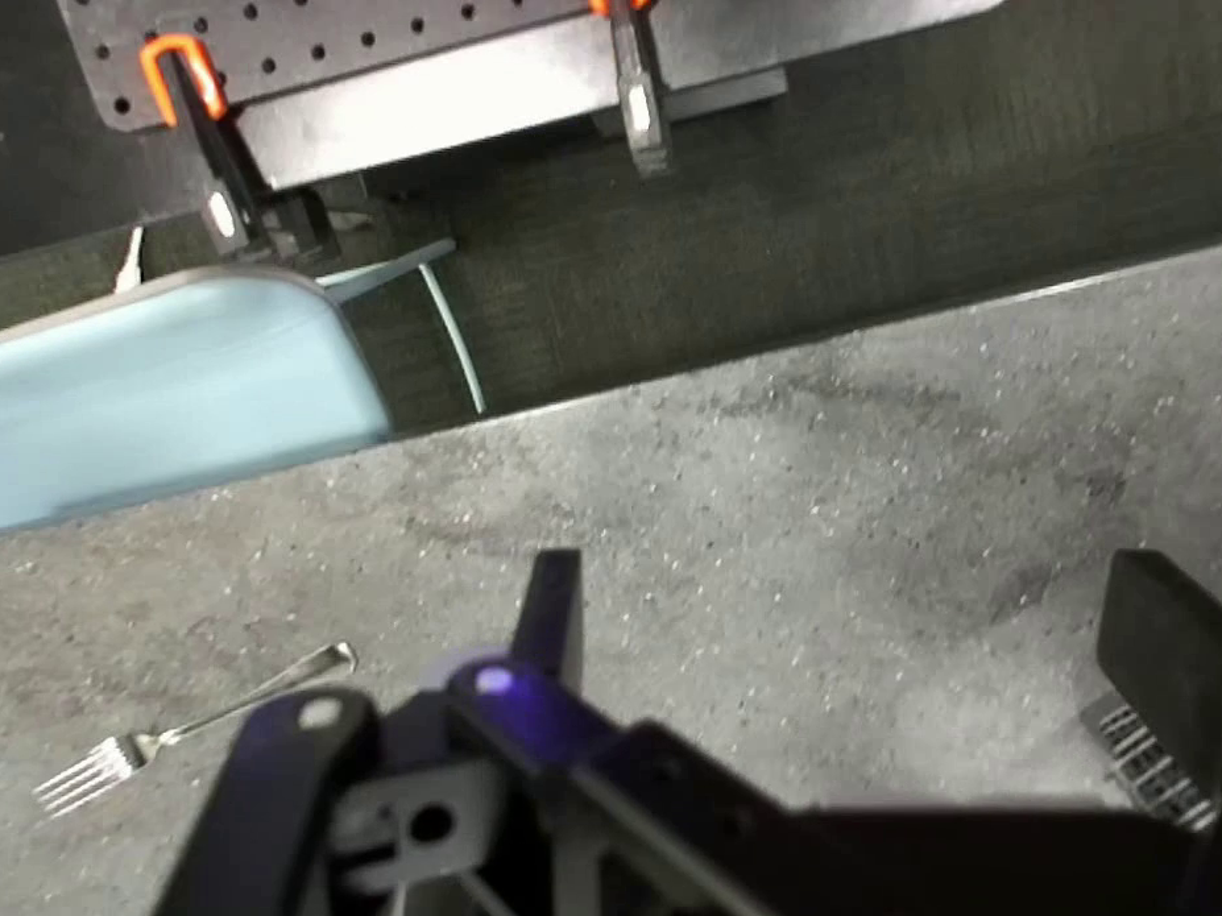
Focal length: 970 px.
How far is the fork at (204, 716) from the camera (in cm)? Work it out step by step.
Real span ≈ 21.1 cm
Edges: (37, 800), (350, 644)
Span in the image = sqrt((350 - 37)^2 + (800 - 644)^2) = 350 px
Depth = focal length * real span / span in the image = 970 * 21.1 / 350 = 58.5 cm
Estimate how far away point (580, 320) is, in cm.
136.0
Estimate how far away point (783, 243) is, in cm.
133.2
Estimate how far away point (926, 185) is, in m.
1.313
